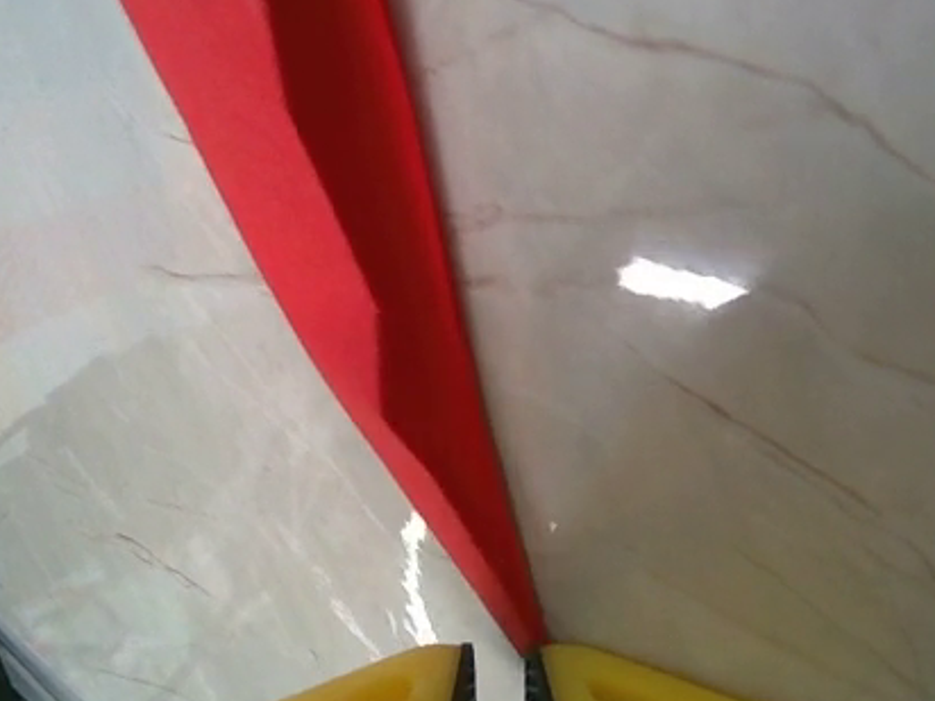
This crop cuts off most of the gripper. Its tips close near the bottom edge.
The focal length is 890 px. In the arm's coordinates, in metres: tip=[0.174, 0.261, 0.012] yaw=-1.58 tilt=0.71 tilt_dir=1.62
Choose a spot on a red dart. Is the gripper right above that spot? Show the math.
Red dart: pixel (318, 146)
Going straight down, the gripper lands at: (522, 668)
Gap right in the image ≈ -0.023 m
Gap up in the image ≈ 0.053 m
Image right, in the arm's axes = (cos(yaw), sin(yaw)) = (cos(-1.58), sin(-1.58)) = (-0.009, -1.000)
Image up, in the arm's axes = (-sin(yaw), cos(yaw)) = (1.000, -0.009)
Move = gap right × image right + gap up × image up = -0.023 × (-0.009, -1.000) + 0.053 × (1.000, -0.009) = (0.053, 0.023) m
Target = tip + move = (0.174, 0.261) + (0.053, 0.023) = (0.227, 0.284) m
Length of the move = √(0.053² + 0.023²) = 0.058 m
Lined up (within 0.02 m)? 0.058 ≥ 0.02, so no
